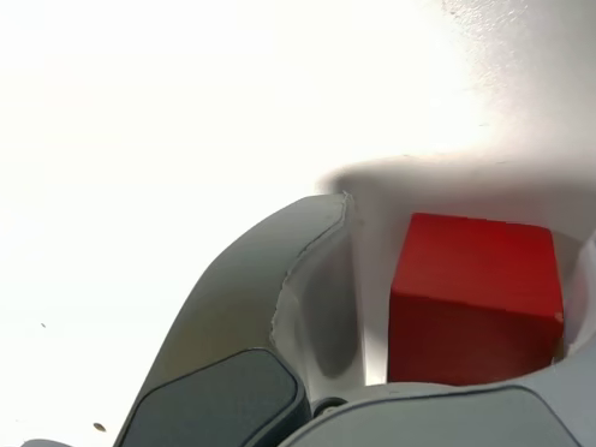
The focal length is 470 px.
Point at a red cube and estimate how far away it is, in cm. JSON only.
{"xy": [476, 302], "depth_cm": 10.8}
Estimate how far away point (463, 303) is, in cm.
10.8
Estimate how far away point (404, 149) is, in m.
0.13
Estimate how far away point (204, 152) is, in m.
0.15
